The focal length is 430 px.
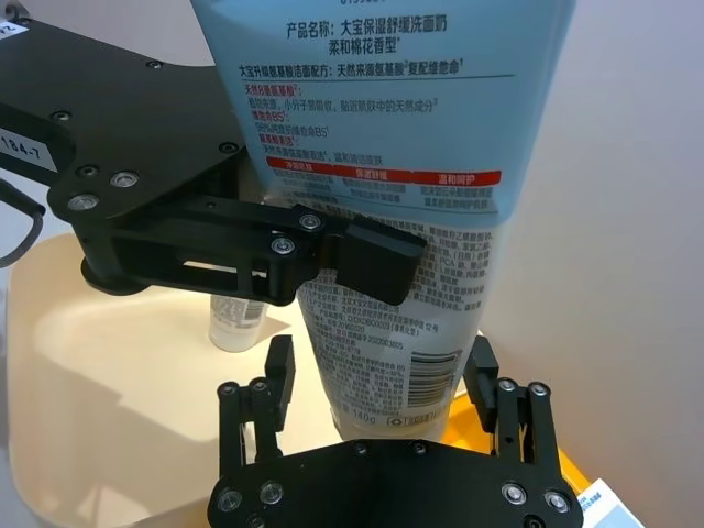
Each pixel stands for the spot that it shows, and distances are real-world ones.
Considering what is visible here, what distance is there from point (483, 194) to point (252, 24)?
0.052 m

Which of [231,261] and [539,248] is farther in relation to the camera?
[539,248]

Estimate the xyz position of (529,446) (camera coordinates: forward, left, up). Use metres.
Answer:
(0.134, -0.055, -0.057)

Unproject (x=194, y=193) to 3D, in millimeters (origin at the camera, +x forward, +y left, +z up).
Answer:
(99, 37, 16)

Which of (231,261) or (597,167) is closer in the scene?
(231,261)

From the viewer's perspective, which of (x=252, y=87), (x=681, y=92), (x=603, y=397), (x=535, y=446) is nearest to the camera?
(x=252, y=87)

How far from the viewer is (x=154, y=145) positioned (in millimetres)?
102

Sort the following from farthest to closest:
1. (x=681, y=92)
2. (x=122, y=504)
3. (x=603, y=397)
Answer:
(x=603, y=397) > (x=122, y=504) > (x=681, y=92)

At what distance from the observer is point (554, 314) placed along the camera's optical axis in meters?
0.339

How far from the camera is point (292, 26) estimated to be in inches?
2.87

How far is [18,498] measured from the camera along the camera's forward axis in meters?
0.266

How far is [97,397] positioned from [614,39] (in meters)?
0.453

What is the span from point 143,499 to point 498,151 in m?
0.329

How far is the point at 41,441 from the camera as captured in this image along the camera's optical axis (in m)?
0.301

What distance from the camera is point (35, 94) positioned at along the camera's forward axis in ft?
0.350

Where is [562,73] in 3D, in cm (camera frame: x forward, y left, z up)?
(31.2, -15.2, 13.9)

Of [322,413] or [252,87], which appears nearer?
[252,87]

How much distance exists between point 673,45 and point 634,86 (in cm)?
2.7

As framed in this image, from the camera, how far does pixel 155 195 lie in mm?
92

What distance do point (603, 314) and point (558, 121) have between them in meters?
0.145

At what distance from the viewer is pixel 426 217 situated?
91 millimetres

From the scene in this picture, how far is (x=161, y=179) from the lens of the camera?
95 millimetres

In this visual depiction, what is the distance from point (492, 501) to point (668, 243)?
243 mm
